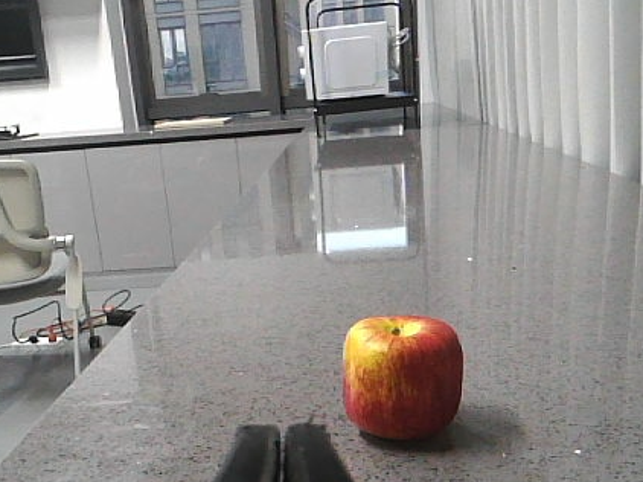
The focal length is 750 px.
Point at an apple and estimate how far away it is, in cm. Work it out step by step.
Pixel: (401, 360)
Opposite edges: (403, 316), (403, 438)
Size in pixels = 438 - 316 = 122 px
Real size ~ 7.1 cm
Distance = focal length * real size / size in pixels = 750 * 7.1 / 122 = 43.6 cm
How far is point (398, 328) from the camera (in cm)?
43.1
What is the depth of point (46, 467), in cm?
44.1
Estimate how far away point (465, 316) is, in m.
0.641
